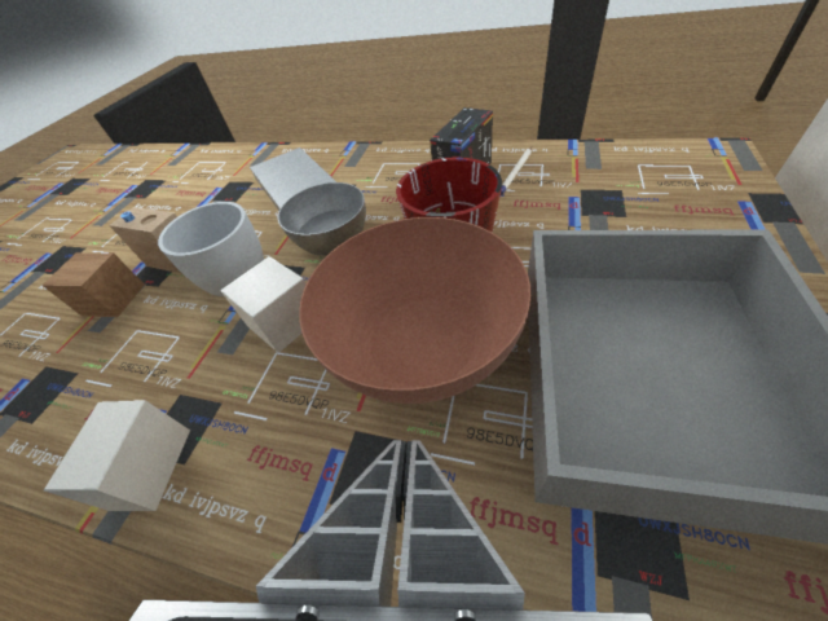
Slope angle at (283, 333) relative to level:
90 deg
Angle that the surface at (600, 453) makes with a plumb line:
90 deg
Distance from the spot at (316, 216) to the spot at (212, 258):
15.2 centimetres
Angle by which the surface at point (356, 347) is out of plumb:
46 deg
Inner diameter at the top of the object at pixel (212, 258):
8.2 centimetres
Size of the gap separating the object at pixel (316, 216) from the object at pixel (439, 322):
7.1 centimetres
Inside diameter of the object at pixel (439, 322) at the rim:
17.4 centimetres
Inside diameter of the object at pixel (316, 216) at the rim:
10.1 centimetres
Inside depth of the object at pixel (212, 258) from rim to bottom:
6.7 centimetres
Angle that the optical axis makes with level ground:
49 deg
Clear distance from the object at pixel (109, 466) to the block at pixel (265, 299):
9.4 centimetres
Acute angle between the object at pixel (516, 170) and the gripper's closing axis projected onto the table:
62 deg
